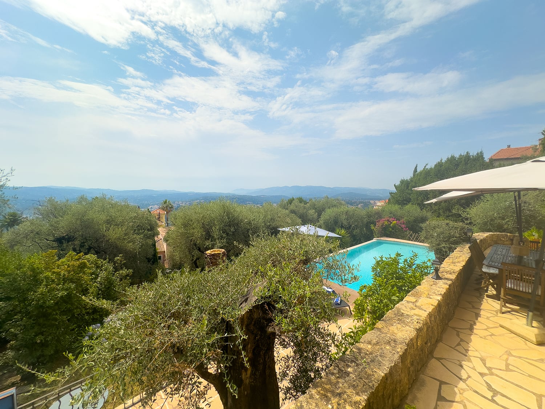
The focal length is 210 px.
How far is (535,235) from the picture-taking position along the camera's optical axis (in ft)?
24.0

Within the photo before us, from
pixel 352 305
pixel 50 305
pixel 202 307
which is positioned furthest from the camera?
pixel 352 305

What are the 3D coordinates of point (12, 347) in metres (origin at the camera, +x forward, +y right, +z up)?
(6.52, -8.22, -4.52)

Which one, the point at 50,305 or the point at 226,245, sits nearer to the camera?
the point at 50,305

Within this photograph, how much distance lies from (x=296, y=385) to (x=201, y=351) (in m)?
1.54

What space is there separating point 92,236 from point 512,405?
14.9 meters

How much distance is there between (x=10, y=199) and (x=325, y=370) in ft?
54.5

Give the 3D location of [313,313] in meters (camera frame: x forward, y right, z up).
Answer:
(2.60, 0.51, -1.38)

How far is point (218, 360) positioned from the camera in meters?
2.48

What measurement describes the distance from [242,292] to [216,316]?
1.35 feet

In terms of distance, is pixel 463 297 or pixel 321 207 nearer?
pixel 463 297

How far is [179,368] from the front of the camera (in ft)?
6.73

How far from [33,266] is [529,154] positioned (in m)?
62.4

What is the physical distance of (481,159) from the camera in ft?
101

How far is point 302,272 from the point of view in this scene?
3.18 meters

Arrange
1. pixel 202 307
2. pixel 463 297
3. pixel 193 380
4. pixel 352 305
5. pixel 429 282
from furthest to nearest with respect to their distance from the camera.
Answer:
pixel 352 305 > pixel 463 297 > pixel 429 282 > pixel 193 380 > pixel 202 307

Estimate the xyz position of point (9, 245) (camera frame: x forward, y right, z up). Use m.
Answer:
(9.49, -12.13, -1.91)

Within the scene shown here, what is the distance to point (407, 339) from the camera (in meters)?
2.42

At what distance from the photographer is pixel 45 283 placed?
6.85m

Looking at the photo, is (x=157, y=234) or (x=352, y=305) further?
(x=157, y=234)

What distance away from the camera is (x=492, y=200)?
11.9m

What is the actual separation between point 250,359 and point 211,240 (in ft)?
31.6

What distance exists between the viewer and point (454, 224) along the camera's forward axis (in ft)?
33.2
